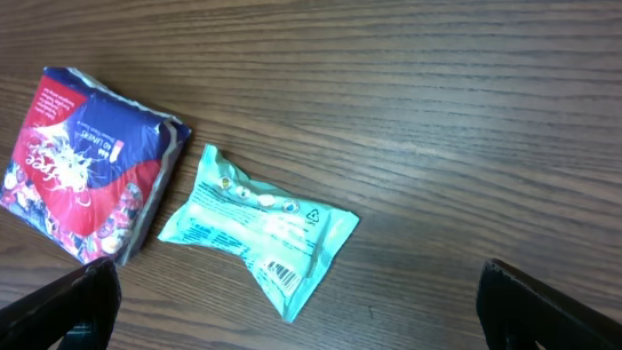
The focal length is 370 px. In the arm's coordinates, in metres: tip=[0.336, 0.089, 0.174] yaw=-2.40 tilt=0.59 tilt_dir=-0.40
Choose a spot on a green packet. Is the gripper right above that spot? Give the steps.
Green packet: pixel (242, 217)
Spot straight below the gripper: (365, 215)
Offset right in the image: about -0.082 m
Offset up in the image: about -0.001 m
Image right, in the arm's axes = (cos(yaw), sin(yaw)) = (cos(-2.40), sin(-2.40)) = (-0.737, -0.675)
Image up, in the arm's axes = (-sin(yaw), cos(yaw)) = (0.675, -0.737)
Move = offset right * image right + offset up * image up = -0.082 * (-0.737, -0.675) + (-0.001) * (0.675, -0.737) = (0.060, 0.056) m
New position = tip + move = (0.336, 0.089) + (0.060, 0.056) = (0.396, 0.145) m
Distance to move = sqrt(0.060^2 + 0.056^2) = 0.082 m
Lined up (within 0.02 m)? 0.082 >= 0.02, so no
